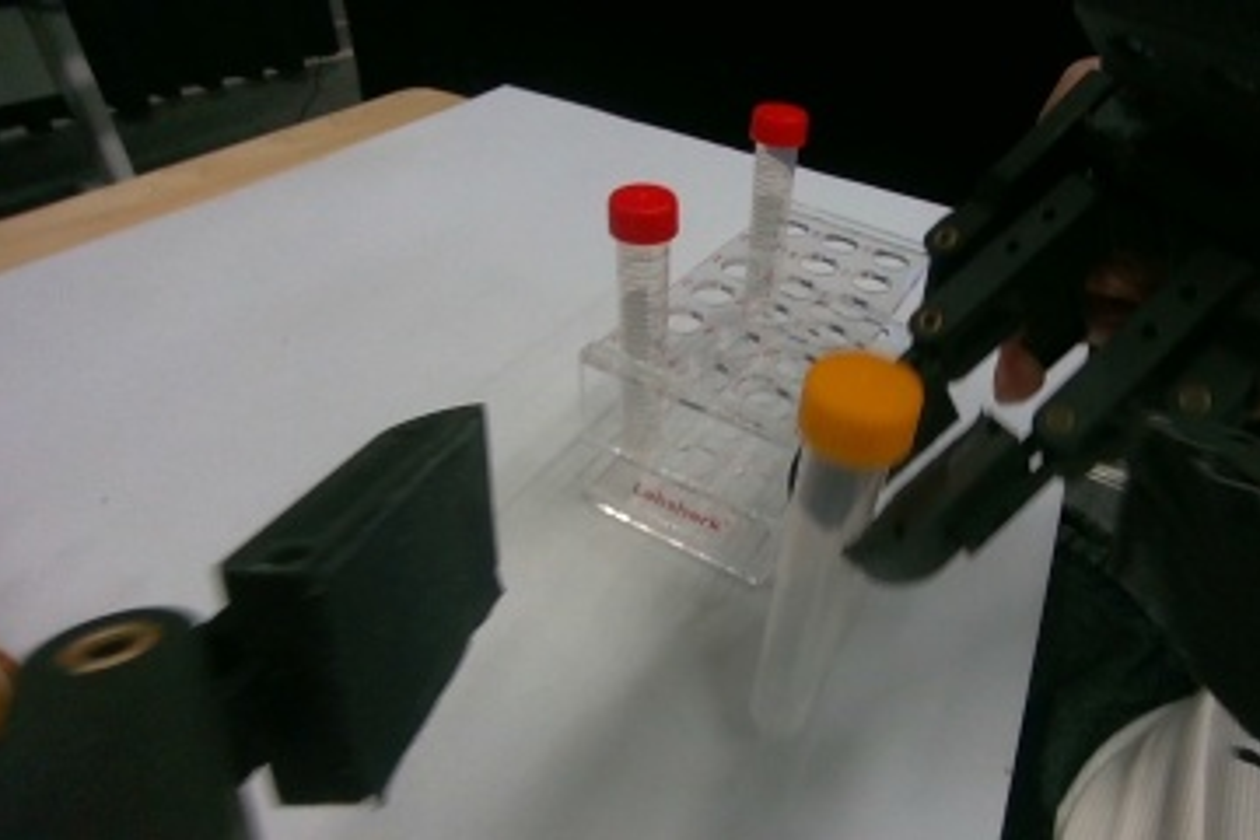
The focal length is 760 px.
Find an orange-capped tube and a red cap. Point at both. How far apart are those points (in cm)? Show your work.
Orange-capped tube: at (862, 390), depth ≈ 13.3 cm
Red cap: at (645, 201), depth ≈ 22.3 cm
Difference in the image plane ≈ 7.6 cm
Depth difference = 22.3 - 13.3 = 9.0 cm
Distance = √(difference in the image plane² + depth difference²) = √(7.6² + 9.0²) = 11.8 cm
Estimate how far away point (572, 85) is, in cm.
120.1
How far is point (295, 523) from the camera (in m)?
0.07
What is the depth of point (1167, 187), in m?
0.15
